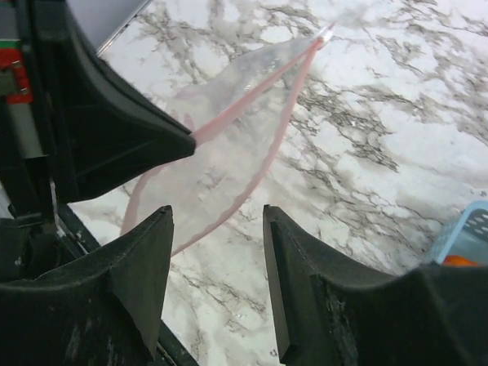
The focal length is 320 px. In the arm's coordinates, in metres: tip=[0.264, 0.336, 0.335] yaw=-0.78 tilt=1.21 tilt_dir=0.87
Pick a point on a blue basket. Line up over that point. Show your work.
Blue basket: at (475, 225)
Going straight down, the gripper lands at: (280, 258)
Error right in the image ≈ 0.231 m
Error up in the image ≈ 0.027 m
Image right, in the arm's axes = (cos(yaw), sin(yaw)) = (cos(-0.78), sin(-0.78)) = (0.711, -0.703)
Image up, in the arm's axes = (-sin(yaw), cos(yaw)) = (0.703, 0.711)
Move = error right · image right + error up · image up = 0.231 · (0.711, -0.703) + 0.027 · (0.703, 0.711) = (0.183, -0.143) m
Goal = tip + move = (0.264, 0.336) + (0.183, -0.143) = (0.447, 0.193) m
Distance to move = √(0.183² + (-0.143)²) = 0.232 m
Lined up to begin with (within 0.02 m)? 0.232 ≥ 0.02, so no
